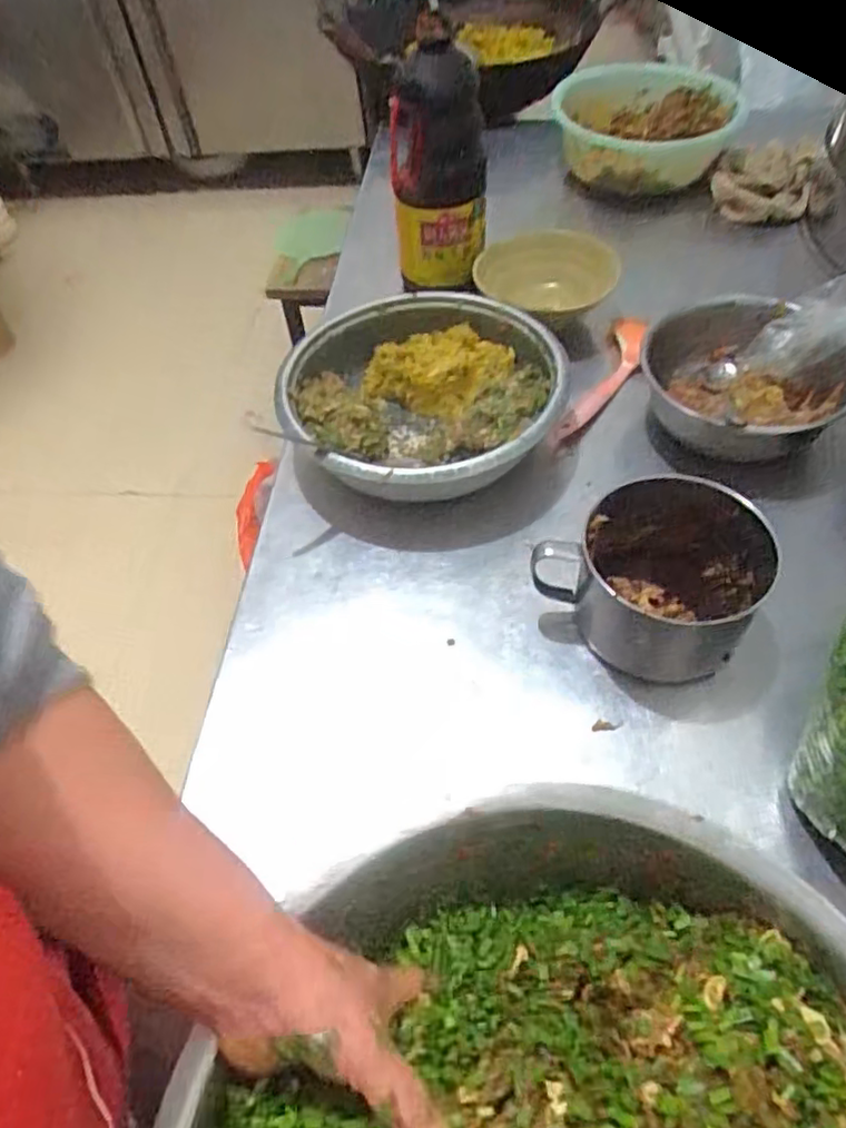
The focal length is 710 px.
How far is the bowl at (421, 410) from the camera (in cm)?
74.0
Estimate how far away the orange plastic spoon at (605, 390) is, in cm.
78.7
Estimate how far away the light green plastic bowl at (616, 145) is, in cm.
103.9
